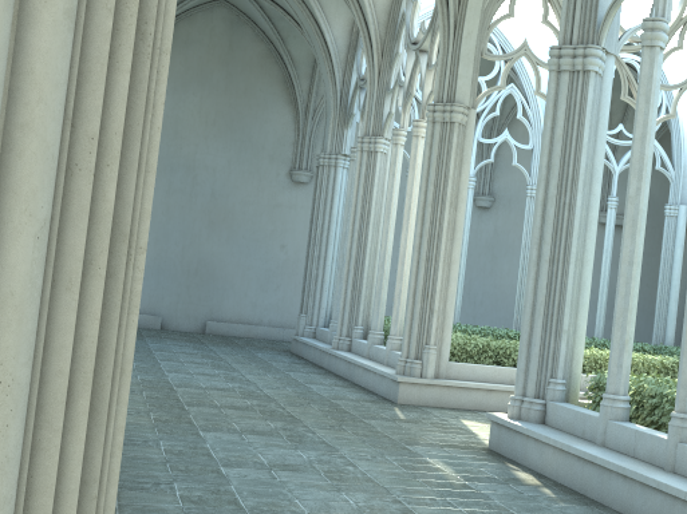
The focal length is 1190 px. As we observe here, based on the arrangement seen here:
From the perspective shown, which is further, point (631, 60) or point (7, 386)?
point (631, 60)

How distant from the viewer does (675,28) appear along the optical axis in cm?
1689

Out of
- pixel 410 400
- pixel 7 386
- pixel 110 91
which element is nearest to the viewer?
pixel 7 386

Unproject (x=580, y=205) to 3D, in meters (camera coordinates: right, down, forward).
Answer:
(2.29, -0.50, 11.35)

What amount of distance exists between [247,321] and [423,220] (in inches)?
506

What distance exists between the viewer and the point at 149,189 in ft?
8.22

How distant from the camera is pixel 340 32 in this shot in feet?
77.3

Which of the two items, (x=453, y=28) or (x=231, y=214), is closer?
(x=453, y=28)

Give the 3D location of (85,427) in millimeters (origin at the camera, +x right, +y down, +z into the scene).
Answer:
(-503, 335, 2407)

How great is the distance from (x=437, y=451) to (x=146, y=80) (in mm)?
9174

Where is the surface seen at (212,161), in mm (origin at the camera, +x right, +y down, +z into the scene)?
(-3025, -2234, 28203)

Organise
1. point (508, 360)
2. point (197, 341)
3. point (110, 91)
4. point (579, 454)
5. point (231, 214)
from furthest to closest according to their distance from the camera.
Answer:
point (231, 214) → point (197, 341) → point (508, 360) → point (579, 454) → point (110, 91)

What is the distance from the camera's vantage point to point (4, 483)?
7.46 ft

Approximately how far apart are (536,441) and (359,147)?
35.1 feet

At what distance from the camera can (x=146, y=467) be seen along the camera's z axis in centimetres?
887

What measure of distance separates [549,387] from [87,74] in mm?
9410

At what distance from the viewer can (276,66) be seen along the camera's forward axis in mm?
28492

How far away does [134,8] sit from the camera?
2.43 meters

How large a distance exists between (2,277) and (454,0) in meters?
14.4

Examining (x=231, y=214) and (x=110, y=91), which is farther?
(x=231, y=214)

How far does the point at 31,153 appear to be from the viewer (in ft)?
7.43

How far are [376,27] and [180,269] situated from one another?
32.1 ft

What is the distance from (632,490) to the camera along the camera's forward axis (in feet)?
28.4
